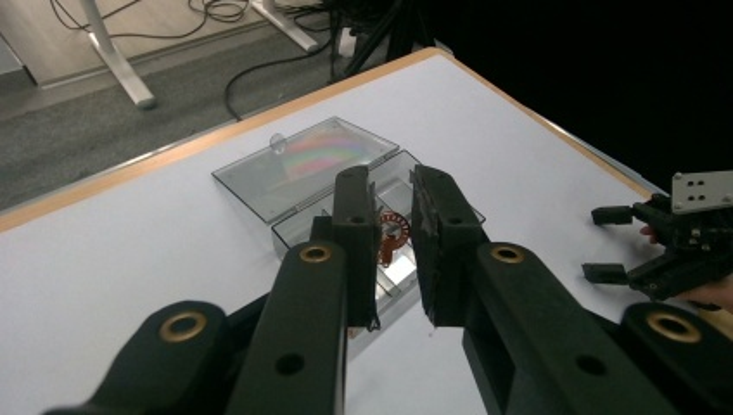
depth at the box lid at (308,163) (mm): 429
depth at pixel (519,303) (mm): 62
depth at pixel (80,313) (mm): 317
depth at pixel (704,151) (mm): 1091
depth at pixel (294,165) (mm): 429
